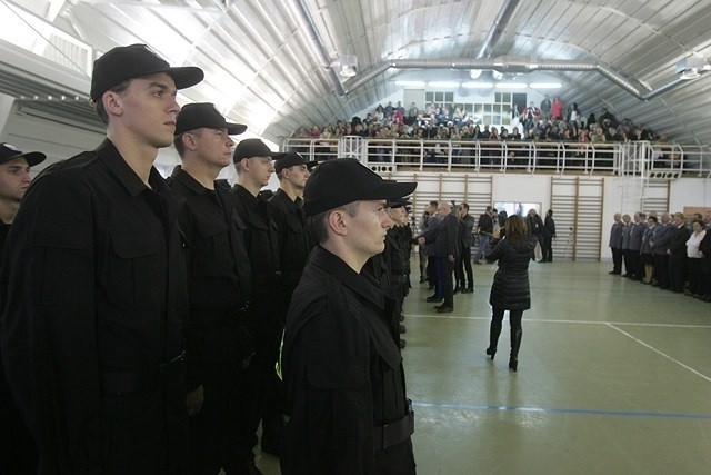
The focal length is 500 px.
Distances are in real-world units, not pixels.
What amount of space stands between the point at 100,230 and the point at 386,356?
3.15 feet

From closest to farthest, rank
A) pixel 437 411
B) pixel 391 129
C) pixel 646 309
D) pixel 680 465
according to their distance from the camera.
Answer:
pixel 680 465, pixel 437 411, pixel 646 309, pixel 391 129

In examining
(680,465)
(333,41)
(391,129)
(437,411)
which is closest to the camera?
(680,465)

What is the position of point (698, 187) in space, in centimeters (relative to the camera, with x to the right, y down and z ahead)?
(1224, -178, 1783)

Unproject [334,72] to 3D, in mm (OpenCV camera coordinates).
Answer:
(-569, -4550, 13820)

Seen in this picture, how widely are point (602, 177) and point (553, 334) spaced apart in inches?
521

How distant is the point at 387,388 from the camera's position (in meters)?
1.58

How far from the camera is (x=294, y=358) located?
1453 mm

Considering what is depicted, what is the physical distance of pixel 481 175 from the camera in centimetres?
1833

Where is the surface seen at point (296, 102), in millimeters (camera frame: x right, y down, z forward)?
(-1825, -4128, 15336)

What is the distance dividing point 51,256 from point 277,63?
37.7 feet

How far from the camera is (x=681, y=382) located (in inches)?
205

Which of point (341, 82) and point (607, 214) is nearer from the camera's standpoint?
point (341, 82)

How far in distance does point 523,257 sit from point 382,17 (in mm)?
10665

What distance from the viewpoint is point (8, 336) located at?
4.74ft

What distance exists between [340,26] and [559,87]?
48.8 ft

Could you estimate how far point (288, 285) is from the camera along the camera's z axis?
3.73 metres

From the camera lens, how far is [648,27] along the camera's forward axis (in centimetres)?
1441

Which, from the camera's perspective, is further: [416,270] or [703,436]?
[416,270]

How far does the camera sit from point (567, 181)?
1825 centimetres

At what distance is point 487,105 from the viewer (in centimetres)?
2439

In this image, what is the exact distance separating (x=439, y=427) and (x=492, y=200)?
1518 centimetres

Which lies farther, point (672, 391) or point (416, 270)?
point (416, 270)
